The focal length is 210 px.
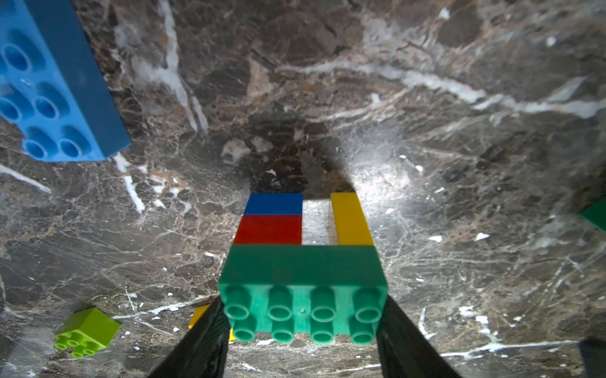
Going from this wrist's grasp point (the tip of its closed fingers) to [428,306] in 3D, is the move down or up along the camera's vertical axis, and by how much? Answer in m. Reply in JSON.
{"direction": "down", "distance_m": 0.047}

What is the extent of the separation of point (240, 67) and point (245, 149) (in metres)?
0.037

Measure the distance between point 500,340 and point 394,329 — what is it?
223mm

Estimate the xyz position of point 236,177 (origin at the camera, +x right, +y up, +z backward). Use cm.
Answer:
(-3.5, 0.3, -12.3)

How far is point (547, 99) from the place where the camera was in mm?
97

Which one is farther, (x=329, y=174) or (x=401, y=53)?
(x=329, y=174)

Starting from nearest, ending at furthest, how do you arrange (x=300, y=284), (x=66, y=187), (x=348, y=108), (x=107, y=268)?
(x=300, y=284) → (x=348, y=108) → (x=66, y=187) → (x=107, y=268)

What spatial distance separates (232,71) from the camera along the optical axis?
96 mm

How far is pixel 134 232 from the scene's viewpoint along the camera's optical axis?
148 millimetres

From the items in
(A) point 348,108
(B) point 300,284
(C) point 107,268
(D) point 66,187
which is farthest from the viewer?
(C) point 107,268

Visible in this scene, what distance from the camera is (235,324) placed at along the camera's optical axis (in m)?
0.085

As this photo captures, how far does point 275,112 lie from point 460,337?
257mm

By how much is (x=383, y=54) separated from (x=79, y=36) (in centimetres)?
12.8

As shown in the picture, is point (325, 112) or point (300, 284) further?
point (325, 112)

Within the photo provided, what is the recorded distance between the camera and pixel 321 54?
0.301ft

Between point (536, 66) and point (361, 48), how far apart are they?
0.076 meters

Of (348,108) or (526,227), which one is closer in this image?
(348,108)

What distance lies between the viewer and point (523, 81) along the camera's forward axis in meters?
0.094

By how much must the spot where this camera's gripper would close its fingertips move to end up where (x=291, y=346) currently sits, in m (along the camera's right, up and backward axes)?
(-0.007, -0.109, -0.126)

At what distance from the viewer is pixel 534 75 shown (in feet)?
0.304

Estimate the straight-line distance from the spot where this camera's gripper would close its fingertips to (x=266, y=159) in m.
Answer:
0.069

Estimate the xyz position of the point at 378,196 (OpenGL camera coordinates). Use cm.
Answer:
(4.8, -0.7, -12.6)

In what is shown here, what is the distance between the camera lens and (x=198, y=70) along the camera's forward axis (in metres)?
0.096

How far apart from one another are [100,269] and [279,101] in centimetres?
19.2

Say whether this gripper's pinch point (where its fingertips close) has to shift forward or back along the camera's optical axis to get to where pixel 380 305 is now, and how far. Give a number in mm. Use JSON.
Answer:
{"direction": "back", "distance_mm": 20}

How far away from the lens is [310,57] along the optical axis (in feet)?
0.303

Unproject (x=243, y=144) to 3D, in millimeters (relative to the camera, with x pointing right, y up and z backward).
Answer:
(-29, 20, -113)
